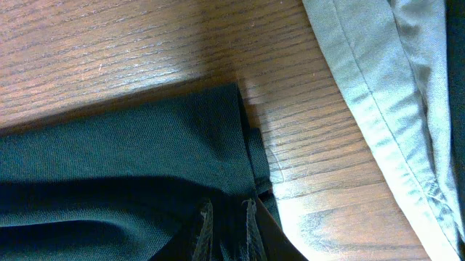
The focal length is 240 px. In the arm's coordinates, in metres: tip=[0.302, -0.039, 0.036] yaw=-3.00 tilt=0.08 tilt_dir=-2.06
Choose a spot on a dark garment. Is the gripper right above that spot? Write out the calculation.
Dark garment: pixel (136, 178)
Where the gripper would land: (227, 170)
Error right in the picture ≈ -0.052 m
Error up in the picture ≈ -0.010 m
Picture right, in the arm's axes = (cos(yaw), sin(yaw)) = (cos(-3.00), sin(-3.00)) = (-0.990, -0.141)
Picture up, in the arm's axes = (-sin(yaw), cos(yaw)) = (0.141, -0.990)
Move = error right · picture right + error up · picture up = -0.052 · (-0.990, -0.141) + (-0.010) · (0.141, -0.990) = (0.050, 0.017) m
Goal = tip + move = (0.302, -0.039) + (0.050, 0.017) = (0.352, -0.022) m
Distance to move = √(0.050² + 0.017²) = 0.053 m
Lined up (within 0.02 m)? 0.053 ≥ 0.02, so no
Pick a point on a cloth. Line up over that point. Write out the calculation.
Cloth: pixel (381, 36)
Where the gripper would land: (227, 170)
Error right in the picture ≈ 0.073 m
Error up in the picture ≈ 0.068 m
Picture right, in the arm's axes = (cos(yaw), sin(yaw)) = (cos(-3.00), sin(-3.00)) = (-0.990, -0.141)
Picture up, in the arm's axes = (-sin(yaw), cos(yaw)) = (0.141, -0.990)
Move = error right · picture right + error up · picture up = 0.073 · (-0.990, -0.141) + 0.068 · (0.141, -0.990) = (-0.063, -0.078) m
Goal = tip + move = (0.302, -0.039) + (-0.063, -0.078) = (0.239, -0.117) m
Distance to move = √((-0.063)² + (-0.078)²) = 0.100 m
Already lined up (within 0.02 m)? 0.100 ≥ 0.02, so no
